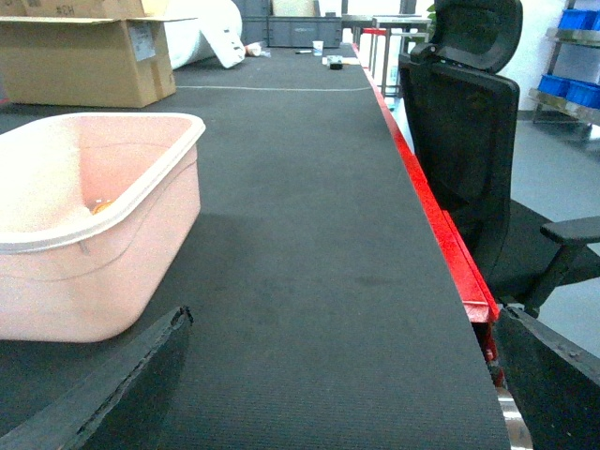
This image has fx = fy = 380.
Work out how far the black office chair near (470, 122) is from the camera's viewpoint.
Close to 0.869 metres.
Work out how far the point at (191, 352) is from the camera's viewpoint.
Close to 0.360 metres.
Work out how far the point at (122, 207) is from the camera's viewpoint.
Close to 0.297 metres.
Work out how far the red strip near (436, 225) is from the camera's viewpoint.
Close to 0.574 metres.
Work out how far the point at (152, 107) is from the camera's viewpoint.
Close to 1.182 metres.
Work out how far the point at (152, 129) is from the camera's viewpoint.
Close to 0.534 metres.
